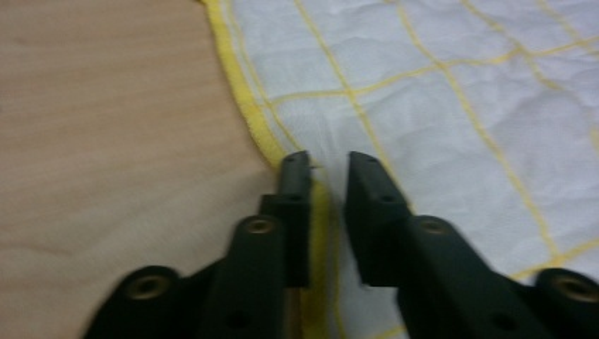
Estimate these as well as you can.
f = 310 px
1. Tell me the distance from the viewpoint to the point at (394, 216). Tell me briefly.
From where the picture was taken, the point at (394, 216) is about 2.9 in away.
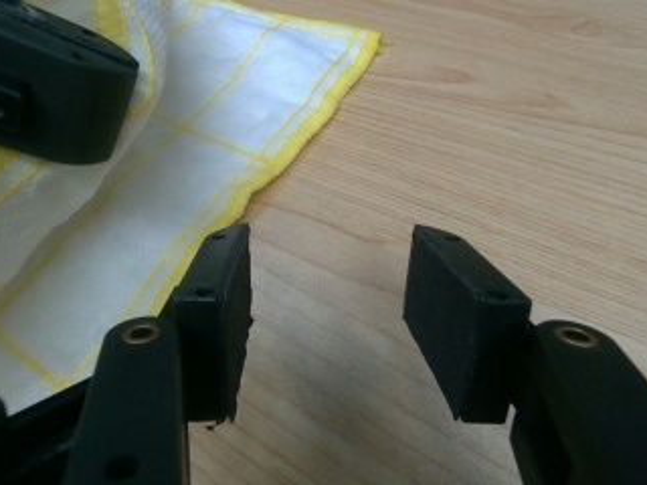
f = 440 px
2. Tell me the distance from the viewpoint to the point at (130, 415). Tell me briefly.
From where the picture was taken, the point at (130, 415) is about 2.0 in away.
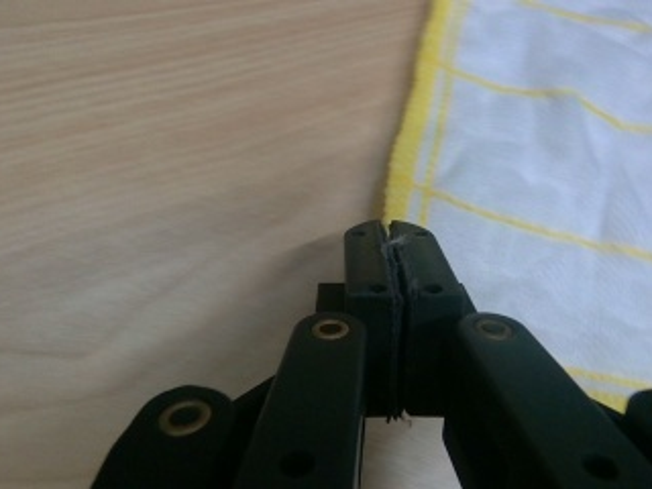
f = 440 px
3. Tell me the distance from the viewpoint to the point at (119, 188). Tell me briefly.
From where the picture was taken, the point at (119, 188) is about 4.7 in away.
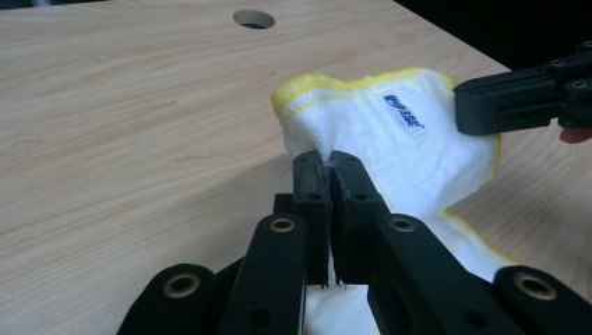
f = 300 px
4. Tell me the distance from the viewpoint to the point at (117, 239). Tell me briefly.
From where the picture was taken, the point at (117, 239) is about 6.5 in away.
